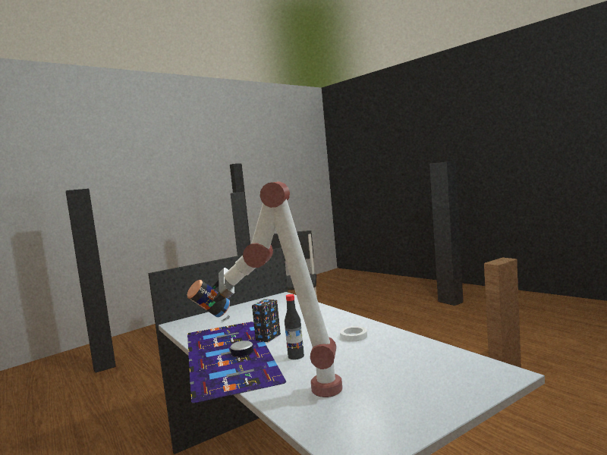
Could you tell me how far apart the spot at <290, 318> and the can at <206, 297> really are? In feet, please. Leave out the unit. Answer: 1.2
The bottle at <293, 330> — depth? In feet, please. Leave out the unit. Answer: 5.1
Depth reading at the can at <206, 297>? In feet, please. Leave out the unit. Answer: 4.3
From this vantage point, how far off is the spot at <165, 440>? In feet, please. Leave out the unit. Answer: 7.7
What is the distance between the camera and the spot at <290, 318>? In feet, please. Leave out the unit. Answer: 5.2
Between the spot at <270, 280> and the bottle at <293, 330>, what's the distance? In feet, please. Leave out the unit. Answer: 3.0
